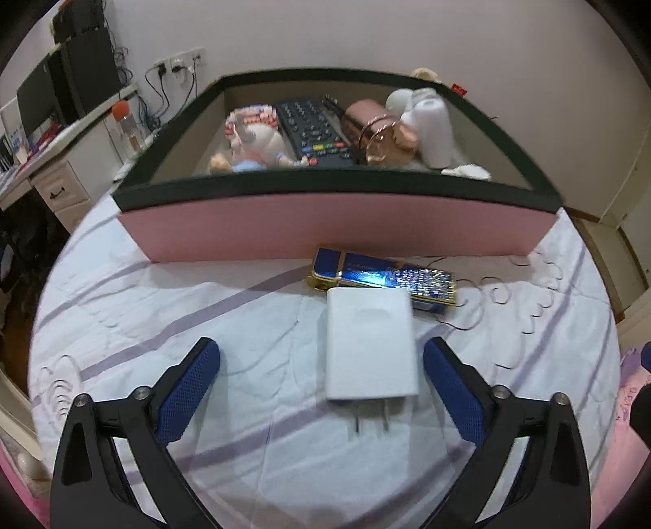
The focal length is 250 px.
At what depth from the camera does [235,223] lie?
11.7 centimetres

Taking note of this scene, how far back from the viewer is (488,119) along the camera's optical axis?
0.167 m

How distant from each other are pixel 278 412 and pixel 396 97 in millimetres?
292

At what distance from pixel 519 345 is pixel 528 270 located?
6.4cm

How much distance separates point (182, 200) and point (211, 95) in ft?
0.622

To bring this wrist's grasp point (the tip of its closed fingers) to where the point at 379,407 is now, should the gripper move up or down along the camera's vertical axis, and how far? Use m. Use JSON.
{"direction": "down", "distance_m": 0.028}

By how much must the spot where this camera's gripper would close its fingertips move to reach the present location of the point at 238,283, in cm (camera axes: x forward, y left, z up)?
(0.0, 4.3, 2.6)

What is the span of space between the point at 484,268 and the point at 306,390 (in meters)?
0.131

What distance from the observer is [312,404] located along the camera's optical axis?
9.9 centimetres

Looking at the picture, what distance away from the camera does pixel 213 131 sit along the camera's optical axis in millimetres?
219

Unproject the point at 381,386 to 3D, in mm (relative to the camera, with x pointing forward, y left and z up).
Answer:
(88, -24, -46)

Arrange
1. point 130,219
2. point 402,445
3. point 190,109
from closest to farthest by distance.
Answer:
point 402,445, point 130,219, point 190,109

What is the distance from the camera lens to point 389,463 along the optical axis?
0.268 feet

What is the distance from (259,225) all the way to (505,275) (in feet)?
0.517

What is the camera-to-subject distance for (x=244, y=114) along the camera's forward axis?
0.665ft

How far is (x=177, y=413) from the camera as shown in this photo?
66 mm

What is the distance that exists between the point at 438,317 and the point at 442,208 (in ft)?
0.186

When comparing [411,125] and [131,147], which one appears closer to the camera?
[411,125]

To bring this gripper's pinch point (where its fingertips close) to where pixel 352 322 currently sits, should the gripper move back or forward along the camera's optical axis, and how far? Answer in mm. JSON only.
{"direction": "back", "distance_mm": 28}

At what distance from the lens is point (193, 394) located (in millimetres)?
79

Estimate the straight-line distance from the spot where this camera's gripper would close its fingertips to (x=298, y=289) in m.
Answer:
0.026

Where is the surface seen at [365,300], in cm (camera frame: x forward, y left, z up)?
(10.8, -2.0, -1.4)

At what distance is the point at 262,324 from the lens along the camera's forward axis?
119 millimetres

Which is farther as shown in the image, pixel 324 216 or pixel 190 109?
pixel 190 109

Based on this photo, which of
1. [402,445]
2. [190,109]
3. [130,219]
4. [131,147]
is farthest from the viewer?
[131,147]

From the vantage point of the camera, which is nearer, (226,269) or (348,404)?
(348,404)

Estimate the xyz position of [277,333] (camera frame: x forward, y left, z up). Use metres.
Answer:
(0.117, 0.020, -0.032)
